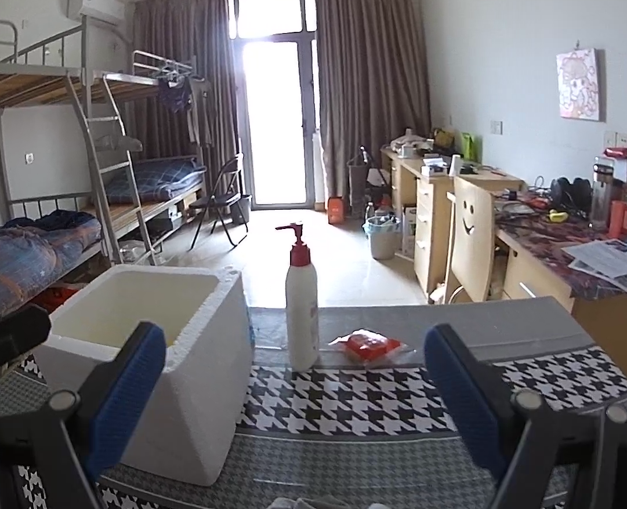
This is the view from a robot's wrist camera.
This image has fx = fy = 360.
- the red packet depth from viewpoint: 0.47 metres
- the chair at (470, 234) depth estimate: 1.19 metres
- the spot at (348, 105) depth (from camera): 3.52 metres
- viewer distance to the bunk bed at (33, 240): 1.21 metres
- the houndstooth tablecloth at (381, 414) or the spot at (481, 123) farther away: the spot at (481, 123)
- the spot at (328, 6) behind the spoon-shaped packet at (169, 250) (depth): can't see any spoon-shaped packet
